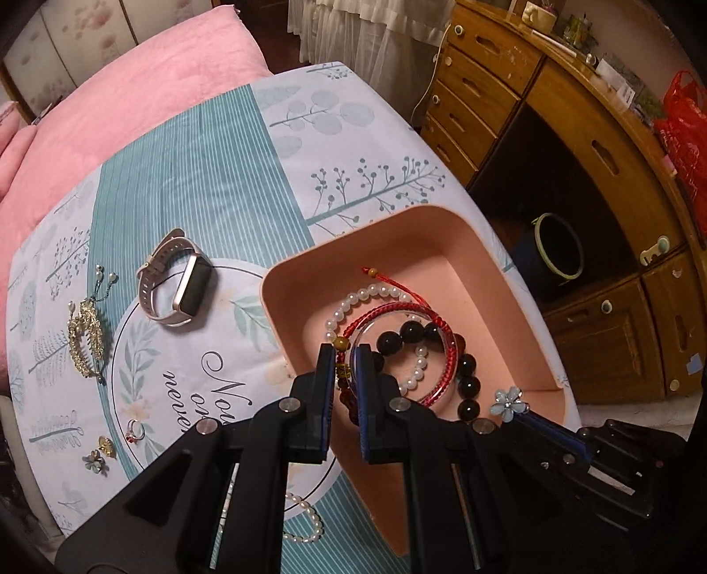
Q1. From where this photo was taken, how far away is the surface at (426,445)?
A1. 6.1 cm.

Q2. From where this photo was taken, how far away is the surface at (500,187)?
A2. 87.1 cm.

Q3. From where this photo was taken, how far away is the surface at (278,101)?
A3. 25.3 cm.

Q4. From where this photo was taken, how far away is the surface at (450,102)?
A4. 72.8 cm.

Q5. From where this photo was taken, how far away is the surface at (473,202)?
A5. 21.2 cm.

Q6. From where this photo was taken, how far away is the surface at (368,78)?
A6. 89.0 cm.

